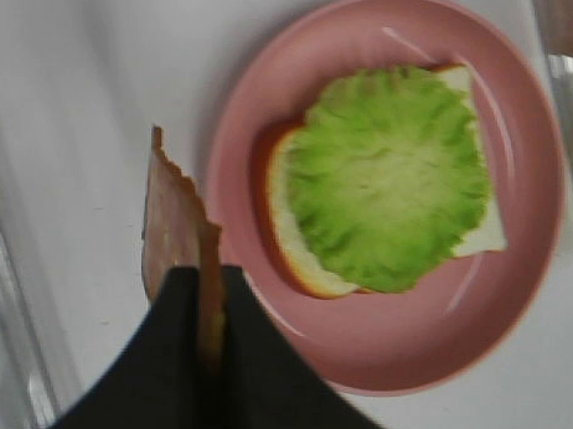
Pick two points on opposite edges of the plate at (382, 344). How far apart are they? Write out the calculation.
True size ≈ 20.4 cm
Edge pixels: (276, 38), (509, 328)
Size in the image = √((509 - 276)² + (328 - 38)²) = 372 px
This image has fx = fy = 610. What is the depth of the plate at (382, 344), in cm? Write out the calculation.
Depth = focal length · true size / size in the image = 610 · 20.4 / 372 = 33.5 cm
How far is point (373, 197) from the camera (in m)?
0.315
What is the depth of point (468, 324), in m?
0.347
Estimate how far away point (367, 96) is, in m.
0.315
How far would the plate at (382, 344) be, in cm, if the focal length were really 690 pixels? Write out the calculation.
Depth = focal length · true size / size in the image = 690 · 20.4 / 372 = 37.8 cm
